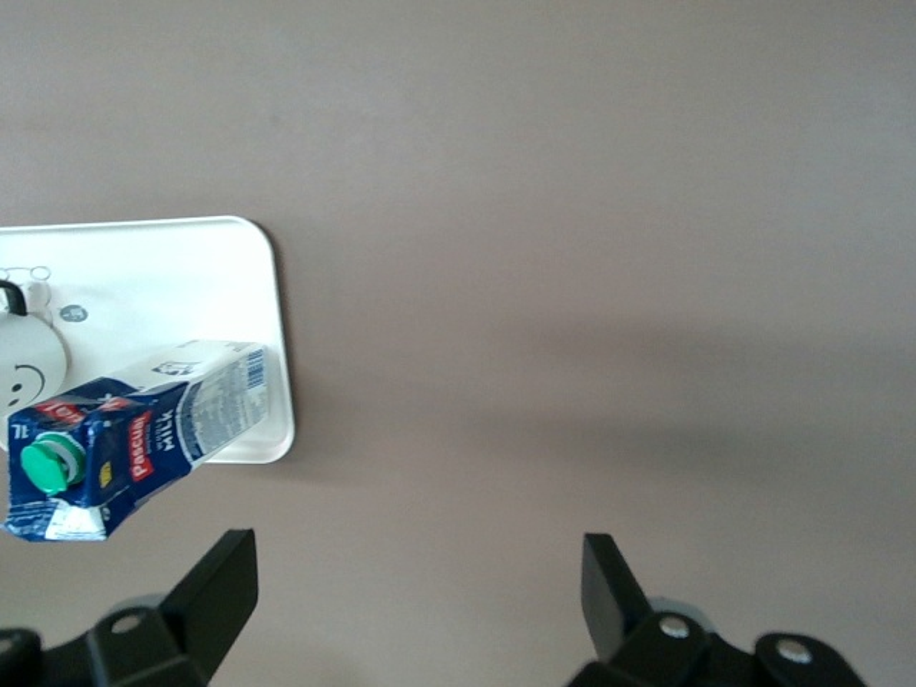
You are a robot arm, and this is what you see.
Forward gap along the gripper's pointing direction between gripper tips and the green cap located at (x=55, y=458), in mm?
135 millimetres
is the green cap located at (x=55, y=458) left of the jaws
Yes
